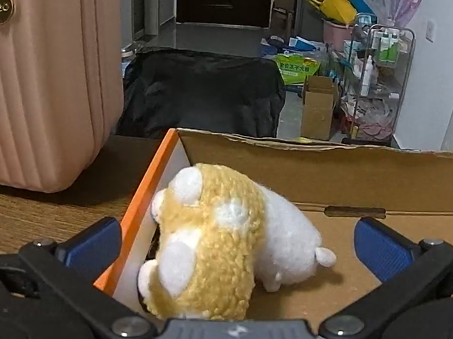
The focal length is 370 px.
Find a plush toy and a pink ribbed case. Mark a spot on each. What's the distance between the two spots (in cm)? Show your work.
Plush toy: pixel (226, 230), depth ≈ 18.2 cm
Pink ribbed case: pixel (16, 98), depth ≈ 24.2 cm
Offset across the image ≈ 18.0 cm
Depth offset = 24.2 − 18.2 = 6.0 cm
Distance = √(offset across the image² + depth offset²) = √(18.0² + 6.0²) = 19.0 cm
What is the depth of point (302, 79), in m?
2.311
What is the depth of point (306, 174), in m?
0.298
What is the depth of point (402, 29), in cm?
166.6
